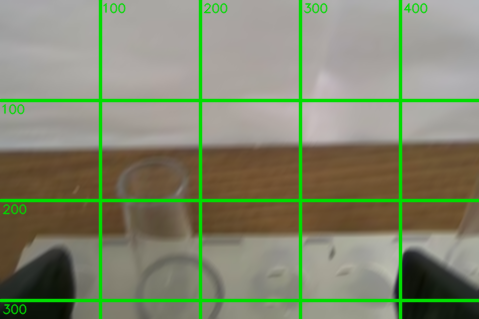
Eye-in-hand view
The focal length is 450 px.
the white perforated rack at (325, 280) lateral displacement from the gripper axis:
right by 2.6 cm
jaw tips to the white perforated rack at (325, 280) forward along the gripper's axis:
2.7 cm
